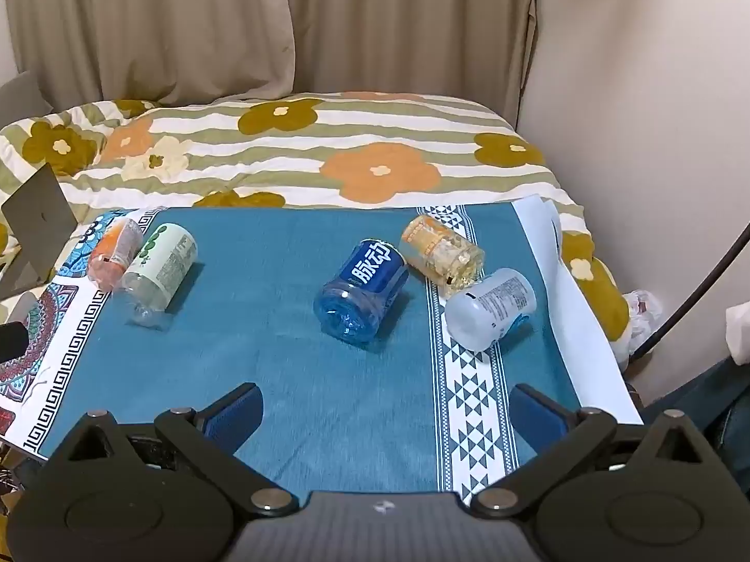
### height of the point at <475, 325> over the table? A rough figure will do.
5 cm

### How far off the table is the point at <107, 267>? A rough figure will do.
4 cm

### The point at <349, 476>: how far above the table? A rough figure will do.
0 cm

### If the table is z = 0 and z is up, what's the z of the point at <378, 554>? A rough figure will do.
26 cm

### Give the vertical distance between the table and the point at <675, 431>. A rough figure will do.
25 cm

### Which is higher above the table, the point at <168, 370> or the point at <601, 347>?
The point at <601, 347>

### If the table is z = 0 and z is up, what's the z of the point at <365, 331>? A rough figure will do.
3 cm

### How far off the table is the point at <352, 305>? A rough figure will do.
5 cm

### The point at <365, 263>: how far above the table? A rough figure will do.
6 cm

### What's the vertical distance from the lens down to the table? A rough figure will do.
31 cm

